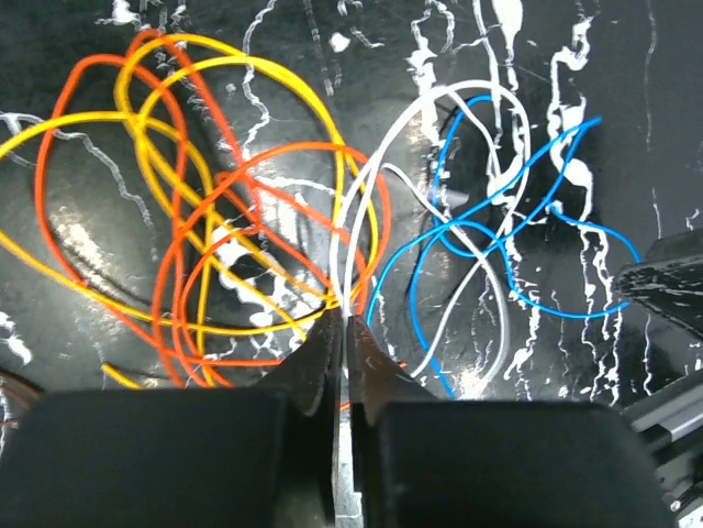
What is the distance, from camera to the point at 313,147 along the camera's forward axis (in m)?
0.171

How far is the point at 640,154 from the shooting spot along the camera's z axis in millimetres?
233

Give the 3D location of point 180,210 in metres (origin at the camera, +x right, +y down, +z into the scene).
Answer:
(-0.066, -0.022, 0.164)

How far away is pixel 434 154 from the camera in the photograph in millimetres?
193

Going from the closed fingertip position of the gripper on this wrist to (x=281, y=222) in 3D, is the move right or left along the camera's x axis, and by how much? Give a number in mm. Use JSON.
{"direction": "left", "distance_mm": 28}

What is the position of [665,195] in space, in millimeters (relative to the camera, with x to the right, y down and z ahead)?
(183, -43, 248)

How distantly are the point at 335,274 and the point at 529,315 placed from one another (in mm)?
118

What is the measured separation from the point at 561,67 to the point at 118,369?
24.0 centimetres

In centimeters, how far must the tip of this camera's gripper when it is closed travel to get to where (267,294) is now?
5.1

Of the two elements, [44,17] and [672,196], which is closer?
[44,17]

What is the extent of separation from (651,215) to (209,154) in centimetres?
24.6

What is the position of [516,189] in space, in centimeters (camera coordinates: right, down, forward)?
(8.2, -3.9, 21.3)

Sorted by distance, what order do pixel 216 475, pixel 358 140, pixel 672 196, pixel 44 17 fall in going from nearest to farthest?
pixel 216 475 → pixel 44 17 → pixel 358 140 → pixel 672 196

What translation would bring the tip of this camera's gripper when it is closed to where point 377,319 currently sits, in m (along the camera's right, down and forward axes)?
(0.014, 0.005, 0.057)

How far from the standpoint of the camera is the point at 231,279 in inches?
7.00

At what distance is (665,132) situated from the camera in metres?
0.235

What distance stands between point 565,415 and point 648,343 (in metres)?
0.306

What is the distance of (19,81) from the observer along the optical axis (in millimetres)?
138

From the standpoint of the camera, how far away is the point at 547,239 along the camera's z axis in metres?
0.228

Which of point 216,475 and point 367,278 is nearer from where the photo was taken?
point 216,475

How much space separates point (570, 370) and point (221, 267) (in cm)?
21.6

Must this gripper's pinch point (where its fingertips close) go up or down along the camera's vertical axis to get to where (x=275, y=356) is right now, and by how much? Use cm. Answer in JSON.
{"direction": "down", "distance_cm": 2.1}

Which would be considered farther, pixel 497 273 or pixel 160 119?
pixel 497 273

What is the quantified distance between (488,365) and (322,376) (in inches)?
6.85

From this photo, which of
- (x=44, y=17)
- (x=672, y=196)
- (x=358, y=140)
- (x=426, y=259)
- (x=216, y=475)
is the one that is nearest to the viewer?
(x=216, y=475)

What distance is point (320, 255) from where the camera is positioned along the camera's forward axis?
188mm

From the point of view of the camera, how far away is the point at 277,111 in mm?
166
